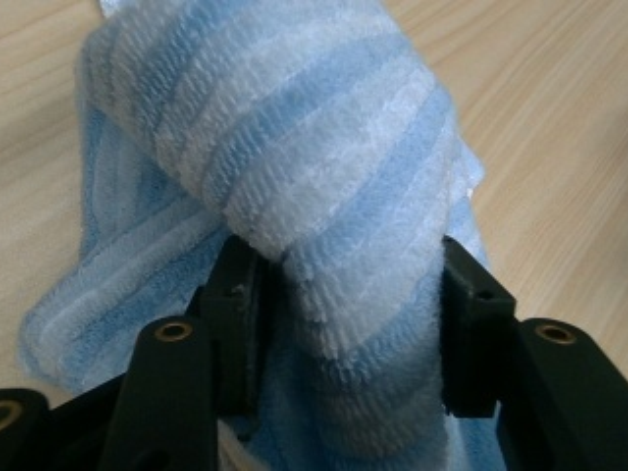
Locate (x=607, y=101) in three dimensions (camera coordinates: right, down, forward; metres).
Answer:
(0.170, -0.078, 0.251)

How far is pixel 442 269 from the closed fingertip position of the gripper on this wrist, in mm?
33

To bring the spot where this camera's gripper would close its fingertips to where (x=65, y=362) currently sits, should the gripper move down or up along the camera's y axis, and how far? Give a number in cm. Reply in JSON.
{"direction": "down", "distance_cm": 2.2}

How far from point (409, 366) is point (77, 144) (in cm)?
12.9

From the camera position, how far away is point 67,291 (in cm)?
10.5

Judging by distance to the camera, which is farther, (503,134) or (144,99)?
(503,134)

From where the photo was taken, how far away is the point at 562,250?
0.676 ft

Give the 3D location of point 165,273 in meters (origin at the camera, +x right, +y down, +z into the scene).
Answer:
(-0.040, 0.010, 0.113)

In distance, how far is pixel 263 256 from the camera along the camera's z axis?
3.42 inches

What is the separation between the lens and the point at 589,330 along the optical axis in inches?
7.78

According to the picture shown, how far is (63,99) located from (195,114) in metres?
0.09

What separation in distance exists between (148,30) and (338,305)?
0.06 m

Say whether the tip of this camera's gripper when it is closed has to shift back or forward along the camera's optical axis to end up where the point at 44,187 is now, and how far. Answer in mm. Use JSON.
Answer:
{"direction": "forward", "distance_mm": 21}

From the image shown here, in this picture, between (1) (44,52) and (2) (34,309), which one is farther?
(1) (44,52)

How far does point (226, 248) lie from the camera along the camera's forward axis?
3.56 inches

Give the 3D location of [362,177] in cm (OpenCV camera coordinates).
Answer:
(0.9, -1.1, 8.2)

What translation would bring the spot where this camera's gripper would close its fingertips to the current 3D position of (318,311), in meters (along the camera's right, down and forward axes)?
(-0.005, 0.007, -0.034)

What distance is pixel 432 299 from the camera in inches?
3.35

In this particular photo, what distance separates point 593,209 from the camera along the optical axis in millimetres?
221

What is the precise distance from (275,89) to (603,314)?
0.656 ft

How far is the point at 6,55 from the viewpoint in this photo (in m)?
0.14

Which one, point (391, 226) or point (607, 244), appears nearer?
point (391, 226)

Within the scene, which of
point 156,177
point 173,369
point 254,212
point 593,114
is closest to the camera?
point 173,369

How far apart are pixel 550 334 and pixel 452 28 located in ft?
0.66

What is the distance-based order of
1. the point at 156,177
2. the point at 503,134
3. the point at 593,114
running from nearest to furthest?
the point at 156,177
the point at 503,134
the point at 593,114

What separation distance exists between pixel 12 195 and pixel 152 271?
0.198ft

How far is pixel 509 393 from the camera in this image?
0.235ft
